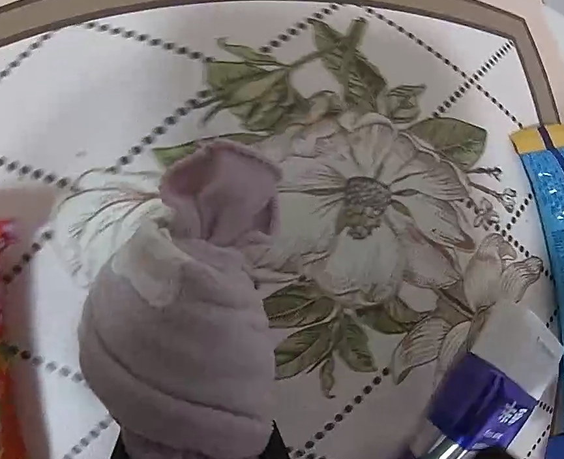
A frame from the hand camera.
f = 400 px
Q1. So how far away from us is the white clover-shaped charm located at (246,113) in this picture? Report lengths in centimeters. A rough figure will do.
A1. No white clover-shaped charm in view, so I can't say.

Q2. Distance of the spot at (175,364) relative to the spot at (228,456)? Report lengths in centimeters. A rough figure will do.
A2. 3 centimetres

Q3. Where in the image do you see a lilac rolled towel, and how far from the camera (in centimeters)?
A3. (177,333), 8 centimetres

Q4. Estimate the distance between the camera and the purple-white tube. Report lengths in centimeters. A rough figure will do.
A4. 12 centimetres

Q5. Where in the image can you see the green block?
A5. I can't answer that: there isn't a green block in the photo.

